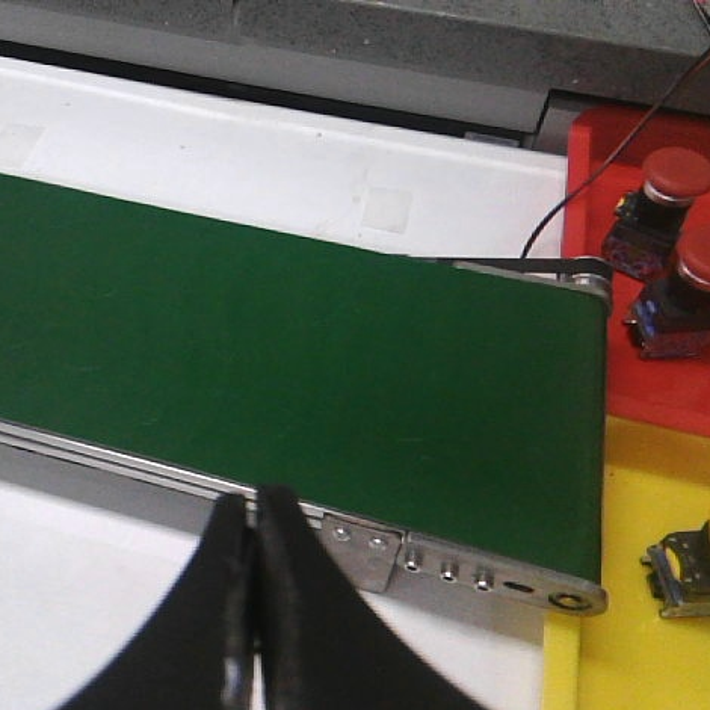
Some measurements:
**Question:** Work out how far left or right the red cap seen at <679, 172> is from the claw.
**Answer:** Right: 23.1 cm

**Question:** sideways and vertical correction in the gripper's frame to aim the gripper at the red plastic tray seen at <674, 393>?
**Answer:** Right: 23.1 cm, down: 10.0 cm

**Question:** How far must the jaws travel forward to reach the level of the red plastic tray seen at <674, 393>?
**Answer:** 28.5 cm

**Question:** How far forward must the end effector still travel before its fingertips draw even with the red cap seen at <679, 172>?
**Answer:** 32.3 cm

